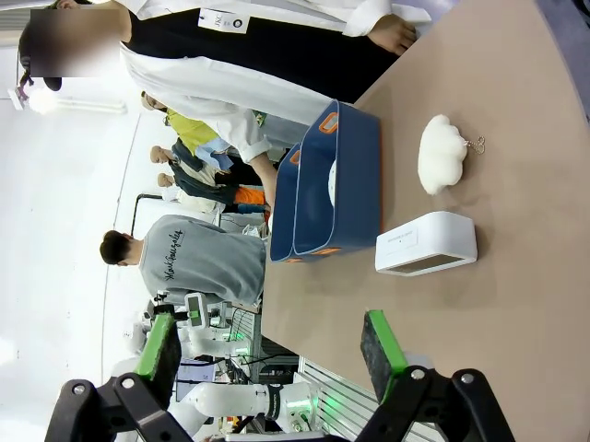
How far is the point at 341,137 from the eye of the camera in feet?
1.81

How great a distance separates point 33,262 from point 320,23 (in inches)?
190.26

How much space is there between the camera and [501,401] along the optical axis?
0.27 meters

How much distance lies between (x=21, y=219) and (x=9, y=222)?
0.22 meters

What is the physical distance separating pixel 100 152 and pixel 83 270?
1741mm

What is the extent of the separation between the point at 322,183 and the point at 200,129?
1666mm

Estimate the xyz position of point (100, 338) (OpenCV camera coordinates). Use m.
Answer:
(-2.613, 1.492, 3.778)

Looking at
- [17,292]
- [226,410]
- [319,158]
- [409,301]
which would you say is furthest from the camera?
[17,292]

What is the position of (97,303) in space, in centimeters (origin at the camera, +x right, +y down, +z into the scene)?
(-267.1, 102.6, 386.5)

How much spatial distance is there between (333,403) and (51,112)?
5545 mm

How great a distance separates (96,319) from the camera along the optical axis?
3814 mm

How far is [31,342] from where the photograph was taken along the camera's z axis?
3.37m

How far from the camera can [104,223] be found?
13.615ft

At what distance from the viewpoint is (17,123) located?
12.410ft

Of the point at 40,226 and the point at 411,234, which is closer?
the point at 411,234

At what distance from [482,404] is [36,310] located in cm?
508.8

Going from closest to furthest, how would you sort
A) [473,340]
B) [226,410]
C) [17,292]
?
[473,340]
[226,410]
[17,292]

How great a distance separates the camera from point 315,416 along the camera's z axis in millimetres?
977

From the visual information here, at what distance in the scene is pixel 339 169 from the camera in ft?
1.76

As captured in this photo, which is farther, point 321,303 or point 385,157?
point 321,303

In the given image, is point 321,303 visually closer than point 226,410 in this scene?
Yes

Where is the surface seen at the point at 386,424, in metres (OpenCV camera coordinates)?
(0.025, 0.055, 0.079)

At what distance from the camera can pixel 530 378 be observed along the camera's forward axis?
0.24 meters
